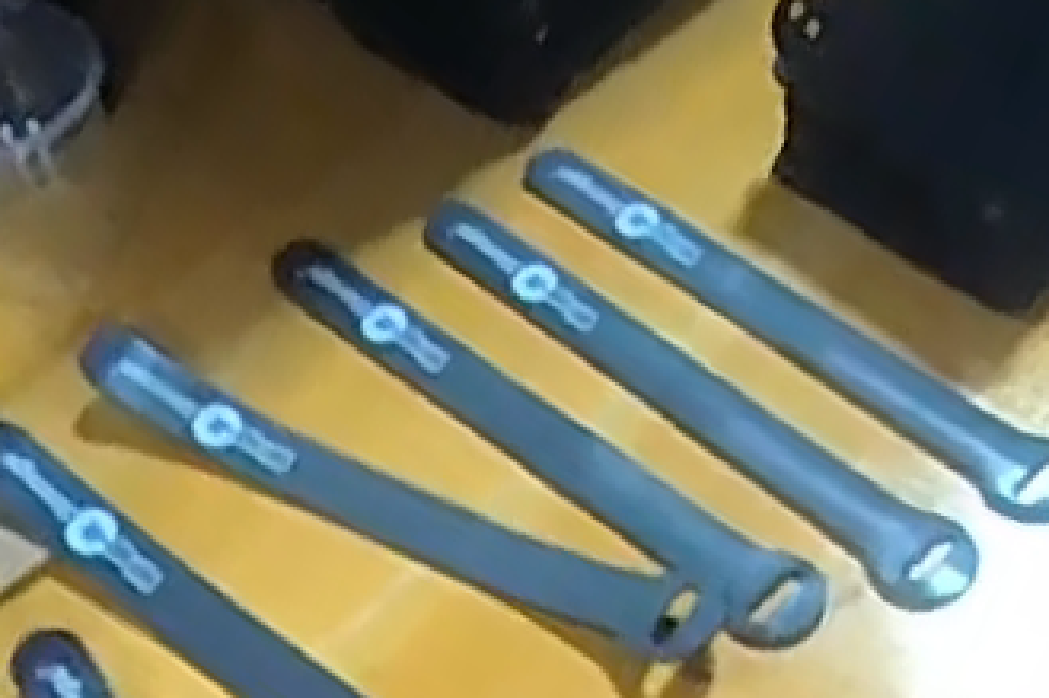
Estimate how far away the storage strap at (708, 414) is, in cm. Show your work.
Edge pixels: (424, 234), (965, 591)
Physical size ≈ 17.6 cm
Size in pixels = √((965 − 424)² + (591 − 234)²) = 648 px
Focal length ≈ 1830 px
Distance = focal length × physical size ÷ size in pixels = 1830 × 17.6 ÷ 648 = 49.7 cm
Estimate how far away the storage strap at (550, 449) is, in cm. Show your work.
Edge pixels: (275, 278), (812, 633)
Physical size ≈ 17.3 cm
Size in pixels = √((812 − 275)² + (633 − 278)²) = 644 px
Distance = focal length × physical size ÷ size in pixels = 1830 × 17.3 ÷ 644 = 49.2 cm
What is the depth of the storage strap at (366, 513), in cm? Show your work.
Edge pixels: (83, 359), (707, 646)
Physical size ≈ 18.0 cm
Size in pixels = √((707 − 83)² + (646 − 359)²) = 687 px
Distance = focal length × physical size ÷ size in pixels = 1830 × 18.0 ÷ 687 = 47.9 cm
